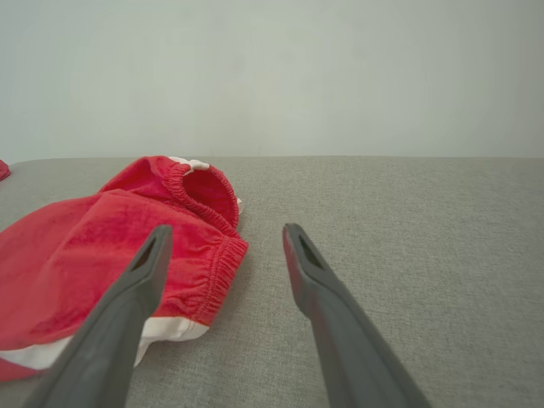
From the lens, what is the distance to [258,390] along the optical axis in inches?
5.85

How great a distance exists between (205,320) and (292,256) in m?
0.089

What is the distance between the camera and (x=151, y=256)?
88 mm

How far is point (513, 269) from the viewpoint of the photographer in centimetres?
20.8

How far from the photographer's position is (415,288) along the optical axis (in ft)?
0.648

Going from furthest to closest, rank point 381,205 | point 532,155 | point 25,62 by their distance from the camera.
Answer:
1. point 25,62
2. point 532,155
3. point 381,205

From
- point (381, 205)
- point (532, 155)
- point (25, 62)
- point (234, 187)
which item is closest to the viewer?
point (381, 205)

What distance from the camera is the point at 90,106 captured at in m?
0.625

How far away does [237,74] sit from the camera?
0.535 metres

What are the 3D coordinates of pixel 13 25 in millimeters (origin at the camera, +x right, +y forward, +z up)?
(-564, 556, 396)

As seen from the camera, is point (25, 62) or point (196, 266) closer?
point (196, 266)

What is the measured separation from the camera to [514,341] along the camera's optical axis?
16.5 cm

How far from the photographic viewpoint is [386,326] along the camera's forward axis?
0.573ft

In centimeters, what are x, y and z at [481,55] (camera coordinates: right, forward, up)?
(31.3, 46.1, 22.2)

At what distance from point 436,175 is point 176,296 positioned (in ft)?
1.005

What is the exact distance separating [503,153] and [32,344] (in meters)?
0.682

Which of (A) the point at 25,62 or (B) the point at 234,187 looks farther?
(A) the point at 25,62

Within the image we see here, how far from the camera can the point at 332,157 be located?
0.397 m

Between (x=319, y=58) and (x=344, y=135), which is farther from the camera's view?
(x=344, y=135)

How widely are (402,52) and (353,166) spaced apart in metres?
0.247

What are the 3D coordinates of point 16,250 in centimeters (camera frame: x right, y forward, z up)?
(-19.8, 19.0, -3.5)

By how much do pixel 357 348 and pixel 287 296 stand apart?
0.443ft

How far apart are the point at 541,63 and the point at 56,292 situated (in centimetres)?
65.9
